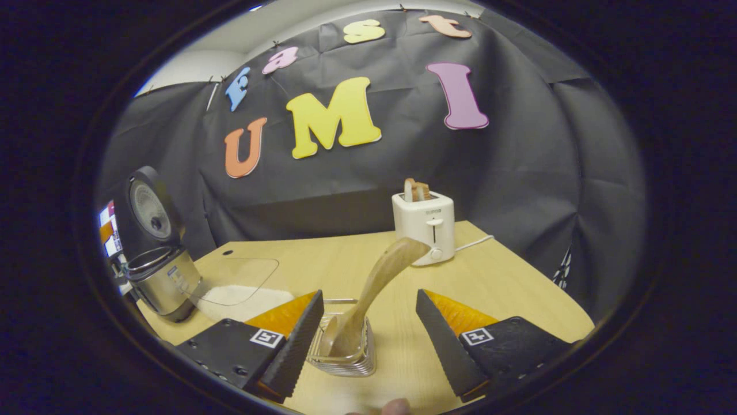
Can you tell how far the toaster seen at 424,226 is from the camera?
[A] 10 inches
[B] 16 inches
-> B
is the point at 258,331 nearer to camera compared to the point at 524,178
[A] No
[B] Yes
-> B
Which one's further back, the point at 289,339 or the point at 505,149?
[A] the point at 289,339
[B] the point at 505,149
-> B
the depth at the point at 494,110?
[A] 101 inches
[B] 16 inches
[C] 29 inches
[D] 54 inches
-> B
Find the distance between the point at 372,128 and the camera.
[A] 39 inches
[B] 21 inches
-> B
